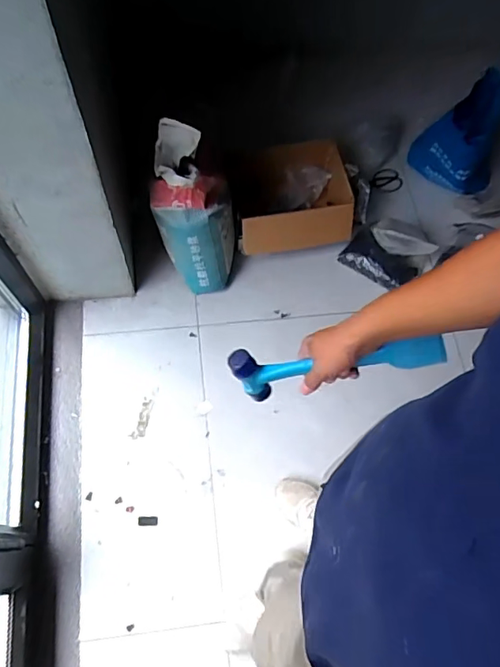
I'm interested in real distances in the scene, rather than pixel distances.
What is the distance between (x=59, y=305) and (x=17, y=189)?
0.52 metres

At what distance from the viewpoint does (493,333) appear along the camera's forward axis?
0.28m

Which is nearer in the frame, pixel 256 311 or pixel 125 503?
pixel 125 503

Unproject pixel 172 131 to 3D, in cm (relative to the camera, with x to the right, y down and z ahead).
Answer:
(-18.0, -47.0, 116.2)

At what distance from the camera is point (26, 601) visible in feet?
3.81

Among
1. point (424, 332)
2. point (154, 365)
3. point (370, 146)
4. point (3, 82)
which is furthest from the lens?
point (370, 146)

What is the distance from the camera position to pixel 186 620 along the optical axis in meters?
1.25

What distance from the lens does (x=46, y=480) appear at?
1.36m

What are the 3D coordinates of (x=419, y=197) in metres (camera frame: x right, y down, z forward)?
(0.584, -0.470, 1.752)

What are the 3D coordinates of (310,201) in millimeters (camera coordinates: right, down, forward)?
(207, -449, 1719)

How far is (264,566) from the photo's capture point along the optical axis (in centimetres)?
131.1

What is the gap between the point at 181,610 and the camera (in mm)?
1265

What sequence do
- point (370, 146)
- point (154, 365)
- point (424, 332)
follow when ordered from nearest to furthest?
point (424, 332)
point (154, 365)
point (370, 146)

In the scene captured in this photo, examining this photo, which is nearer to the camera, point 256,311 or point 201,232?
point 201,232

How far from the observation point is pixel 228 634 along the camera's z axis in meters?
1.23

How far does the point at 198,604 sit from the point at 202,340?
70.9cm

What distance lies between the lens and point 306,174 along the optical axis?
168.6 centimetres

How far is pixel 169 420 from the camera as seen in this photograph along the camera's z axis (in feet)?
4.68

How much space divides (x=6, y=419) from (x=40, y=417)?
90 mm

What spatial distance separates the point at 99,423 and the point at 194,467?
29.2 cm

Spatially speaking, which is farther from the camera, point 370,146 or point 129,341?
point 370,146

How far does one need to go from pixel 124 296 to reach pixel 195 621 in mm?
911

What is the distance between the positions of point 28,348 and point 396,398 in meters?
1.05
